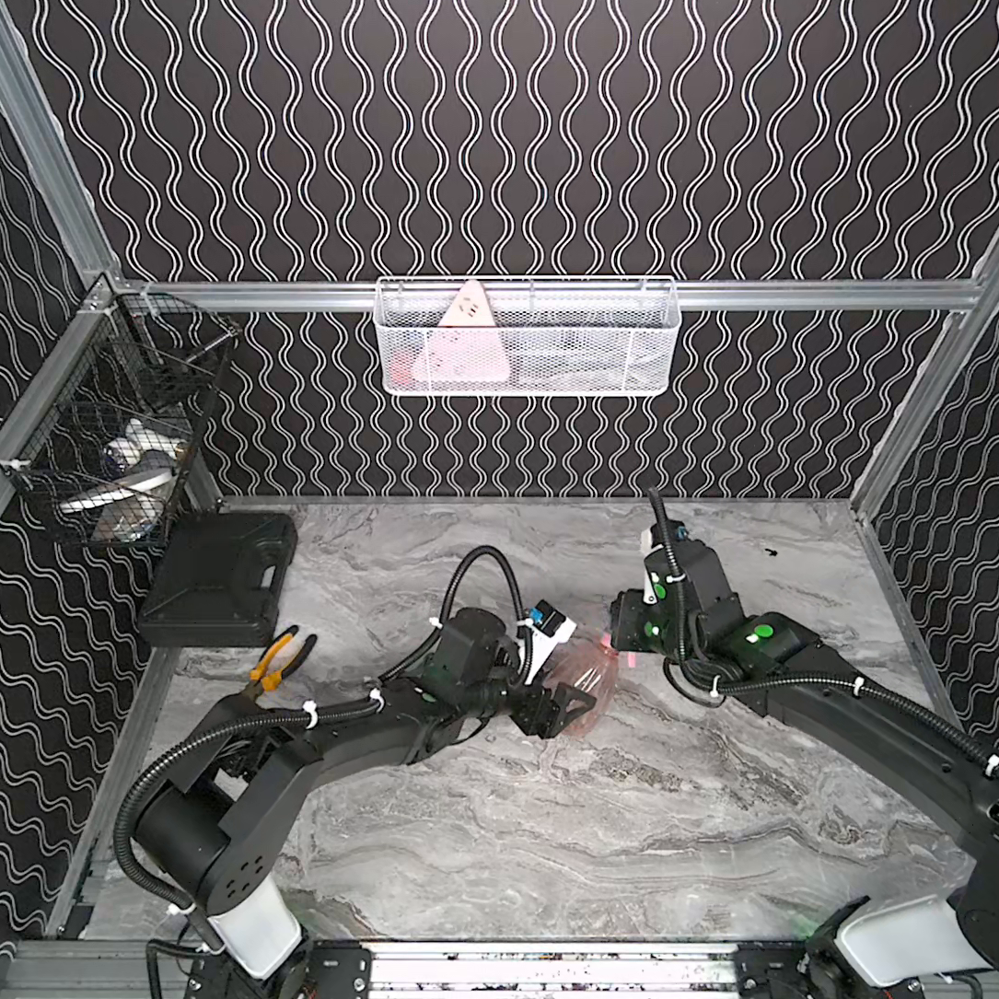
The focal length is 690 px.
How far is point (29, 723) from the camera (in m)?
0.797
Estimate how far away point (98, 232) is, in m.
0.885
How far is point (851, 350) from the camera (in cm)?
104.2
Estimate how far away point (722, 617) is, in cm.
63.4
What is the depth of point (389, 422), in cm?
114.8
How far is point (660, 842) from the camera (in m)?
0.859
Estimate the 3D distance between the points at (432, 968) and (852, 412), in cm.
102.6
